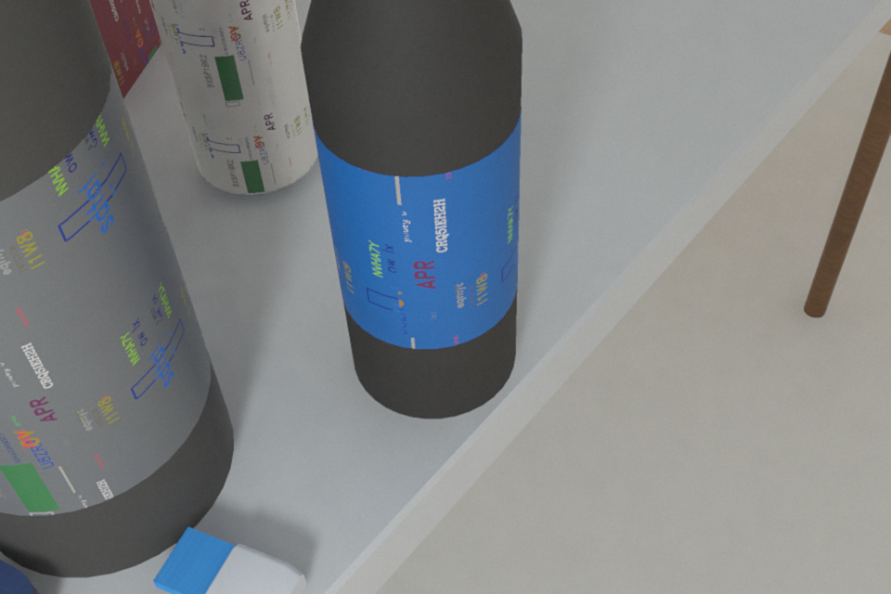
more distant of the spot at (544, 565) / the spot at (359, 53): The spot at (544, 565).
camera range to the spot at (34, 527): 31 cm.
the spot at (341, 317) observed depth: 40 cm.
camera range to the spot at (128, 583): 33 cm.
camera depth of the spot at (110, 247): 26 cm.
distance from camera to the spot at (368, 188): 29 cm.
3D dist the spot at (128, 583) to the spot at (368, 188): 15 cm.
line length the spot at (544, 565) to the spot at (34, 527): 91 cm.
